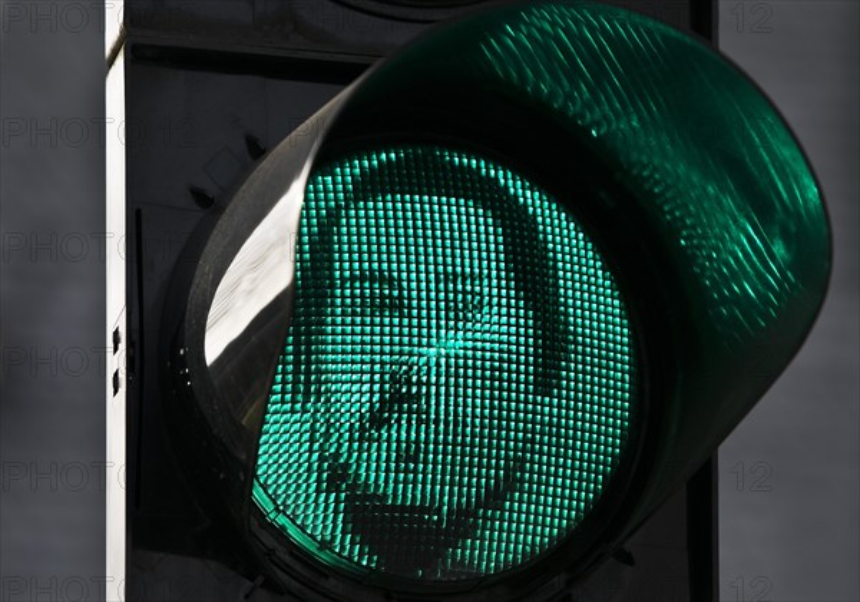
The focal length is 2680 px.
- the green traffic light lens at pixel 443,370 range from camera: 4 ft.
